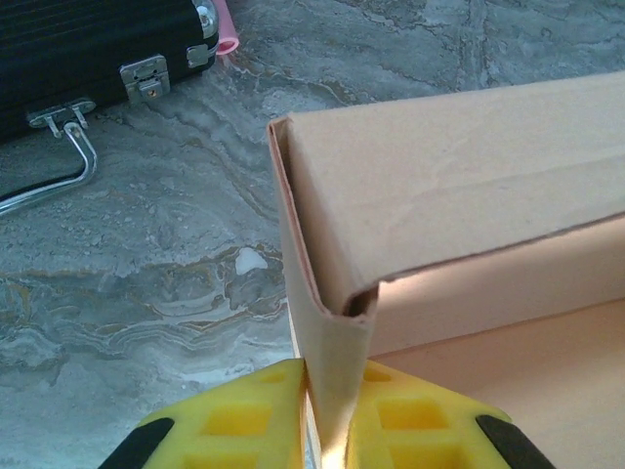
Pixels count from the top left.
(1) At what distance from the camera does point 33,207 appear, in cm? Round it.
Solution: 23 centimetres.
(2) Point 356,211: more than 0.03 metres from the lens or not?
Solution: Yes.
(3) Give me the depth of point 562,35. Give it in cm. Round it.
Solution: 39 centimetres.
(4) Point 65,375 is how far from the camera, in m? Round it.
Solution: 0.22 metres.
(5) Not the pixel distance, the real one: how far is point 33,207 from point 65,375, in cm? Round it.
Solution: 10 centimetres.
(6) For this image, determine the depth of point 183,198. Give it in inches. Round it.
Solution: 10 inches.
